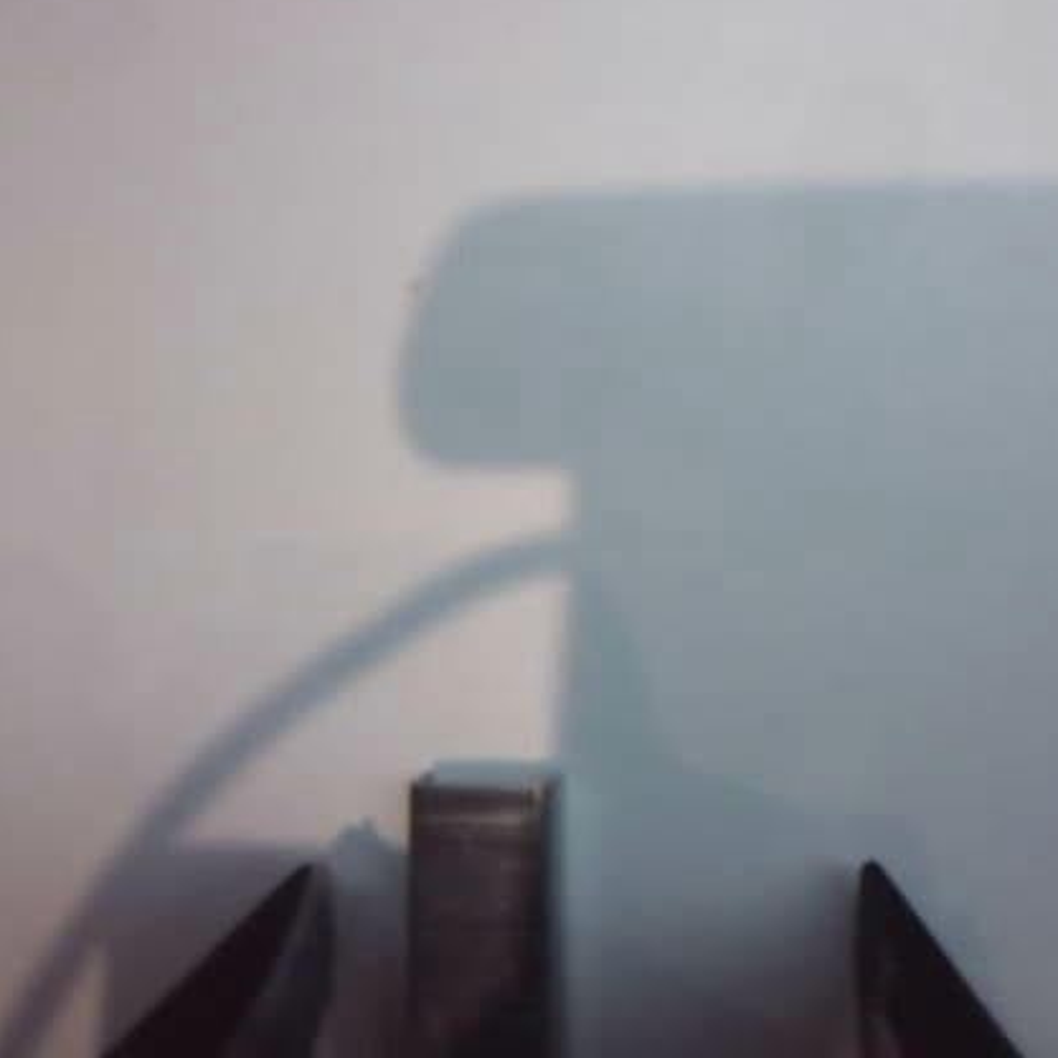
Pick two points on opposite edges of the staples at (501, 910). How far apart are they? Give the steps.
Physical size ≈ 1.2 cm
Opposite edges: (409, 910), (551, 911)
Size in the image = √((551 − 409)² + (911 − 910)²) = 142 px
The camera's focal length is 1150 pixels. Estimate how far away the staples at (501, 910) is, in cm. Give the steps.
Distance = focal length × physical size ÷ size in the image = 1150 × 1.2 ÷ 142 = 9.7 cm
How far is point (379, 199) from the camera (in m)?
0.11
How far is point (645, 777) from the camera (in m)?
0.10
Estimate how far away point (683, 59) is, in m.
0.10
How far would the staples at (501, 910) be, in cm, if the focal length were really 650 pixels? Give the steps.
Distance = focal length × physical size ÷ size in the image = 650 × 1.2 ÷ 142 = 5.5 cm
